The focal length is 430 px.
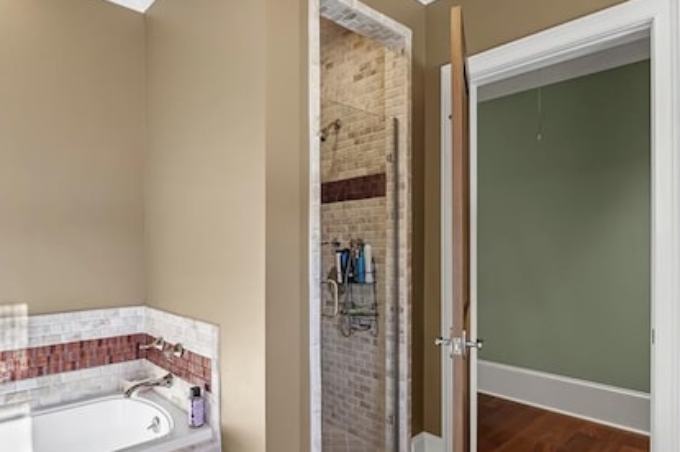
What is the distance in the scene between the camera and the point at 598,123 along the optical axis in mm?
3645

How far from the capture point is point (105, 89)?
2.38 meters

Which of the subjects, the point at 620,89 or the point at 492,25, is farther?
the point at 620,89

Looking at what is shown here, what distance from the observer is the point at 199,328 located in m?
2.01

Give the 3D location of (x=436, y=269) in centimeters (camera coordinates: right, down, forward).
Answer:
(52, 26, 256)

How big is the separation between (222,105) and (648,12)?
1771 millimetres

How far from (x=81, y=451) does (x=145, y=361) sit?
1.85 feet

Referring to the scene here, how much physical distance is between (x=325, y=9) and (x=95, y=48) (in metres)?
1.32

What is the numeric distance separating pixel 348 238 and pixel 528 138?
6.78ft

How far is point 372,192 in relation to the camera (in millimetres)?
2709

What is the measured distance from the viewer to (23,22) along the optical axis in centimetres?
209

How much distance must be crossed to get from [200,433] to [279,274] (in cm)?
83

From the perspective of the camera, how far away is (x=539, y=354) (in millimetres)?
3795

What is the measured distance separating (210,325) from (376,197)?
1.27 metres

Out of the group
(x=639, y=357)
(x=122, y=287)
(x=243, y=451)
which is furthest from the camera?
(x=639, y=357)

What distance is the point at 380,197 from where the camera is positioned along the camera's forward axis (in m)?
2.65

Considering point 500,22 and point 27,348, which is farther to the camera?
point 500,22

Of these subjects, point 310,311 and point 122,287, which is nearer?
point 310,311

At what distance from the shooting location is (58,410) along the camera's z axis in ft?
6.49

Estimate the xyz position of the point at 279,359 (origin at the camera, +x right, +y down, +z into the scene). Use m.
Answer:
(-0.26, 0.55, 1.71)

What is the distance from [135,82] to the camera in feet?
8.19

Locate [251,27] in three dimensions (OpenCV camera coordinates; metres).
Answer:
(-0.38, -0.81, 1.78)

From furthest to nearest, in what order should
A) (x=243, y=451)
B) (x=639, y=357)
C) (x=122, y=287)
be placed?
(x=639, y=357) > (x=122, y=287) > (x=243, y=451)
